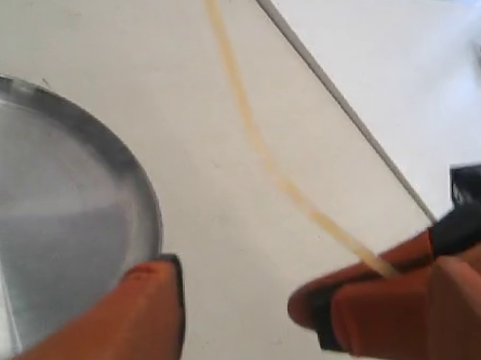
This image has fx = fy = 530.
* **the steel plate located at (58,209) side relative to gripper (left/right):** left
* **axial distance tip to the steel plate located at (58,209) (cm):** 28
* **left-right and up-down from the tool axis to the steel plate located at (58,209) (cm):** left: 20 and down: 12
